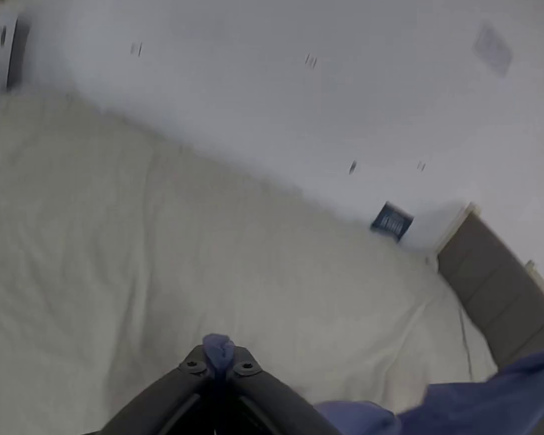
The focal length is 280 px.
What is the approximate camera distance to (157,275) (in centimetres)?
43.6

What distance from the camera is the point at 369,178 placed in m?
1.144

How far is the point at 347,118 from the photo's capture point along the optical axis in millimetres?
1031

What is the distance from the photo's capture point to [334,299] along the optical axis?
0.629 meters

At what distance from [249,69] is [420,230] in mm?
1031

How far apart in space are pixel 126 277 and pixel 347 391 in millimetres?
427

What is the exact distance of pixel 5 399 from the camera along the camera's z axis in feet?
0.558

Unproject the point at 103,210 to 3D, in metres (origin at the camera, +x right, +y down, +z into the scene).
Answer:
(-0.326, -0.016, 0.488)

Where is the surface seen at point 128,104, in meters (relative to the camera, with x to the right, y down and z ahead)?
(-0.566, -0.469, 0.994)

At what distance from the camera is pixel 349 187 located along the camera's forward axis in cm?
116.3

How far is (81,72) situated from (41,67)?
10.04 inches

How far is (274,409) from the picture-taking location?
66 millimetres

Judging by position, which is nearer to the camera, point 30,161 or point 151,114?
point 30,161

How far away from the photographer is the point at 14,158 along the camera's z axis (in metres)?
0.453

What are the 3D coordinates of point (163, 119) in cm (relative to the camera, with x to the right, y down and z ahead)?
(-42.0, -39.4, 102.9)

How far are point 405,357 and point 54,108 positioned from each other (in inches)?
49.54

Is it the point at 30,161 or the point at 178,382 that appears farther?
the point at 30,161

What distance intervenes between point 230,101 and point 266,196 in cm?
40.1

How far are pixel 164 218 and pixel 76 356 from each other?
1.138ft

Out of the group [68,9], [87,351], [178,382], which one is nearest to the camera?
[178,382]

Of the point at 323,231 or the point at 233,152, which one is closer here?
the point at 323,231

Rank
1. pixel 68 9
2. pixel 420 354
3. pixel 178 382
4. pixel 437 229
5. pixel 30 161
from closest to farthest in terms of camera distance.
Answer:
pixel 178 382
pixel 30 161
pixel 420 354
pixel 68 9
pixel 437 229

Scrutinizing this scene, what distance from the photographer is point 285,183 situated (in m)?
1.156
